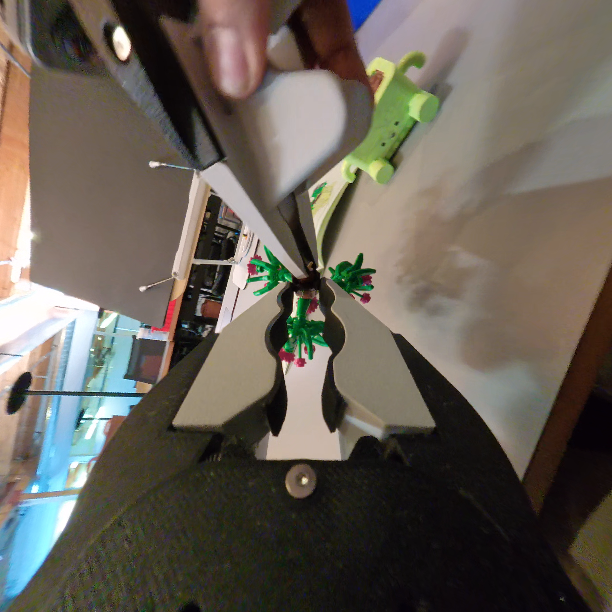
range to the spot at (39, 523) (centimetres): 466.9
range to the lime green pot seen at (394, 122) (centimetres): 19.5
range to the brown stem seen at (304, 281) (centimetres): 14.0
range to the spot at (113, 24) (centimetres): 7.2
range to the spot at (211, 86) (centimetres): 8.9
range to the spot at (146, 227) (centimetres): 49.2
